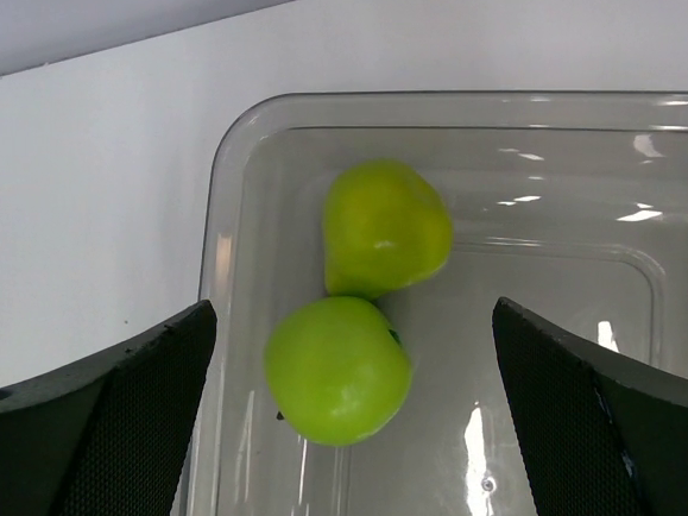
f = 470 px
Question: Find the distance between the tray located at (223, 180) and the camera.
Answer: Its depth is about 24.1cm.

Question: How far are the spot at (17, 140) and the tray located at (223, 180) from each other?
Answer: About 26.7cm.

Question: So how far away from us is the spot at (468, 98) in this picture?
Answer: The spot at (468, 98) sits about 20.7cm away.

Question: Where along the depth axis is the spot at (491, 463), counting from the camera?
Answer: The camera is 27.8cm from the spot at (491, 463).

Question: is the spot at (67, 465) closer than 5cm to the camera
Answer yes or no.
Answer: No.

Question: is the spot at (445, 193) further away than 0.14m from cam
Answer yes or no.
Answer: Yes.

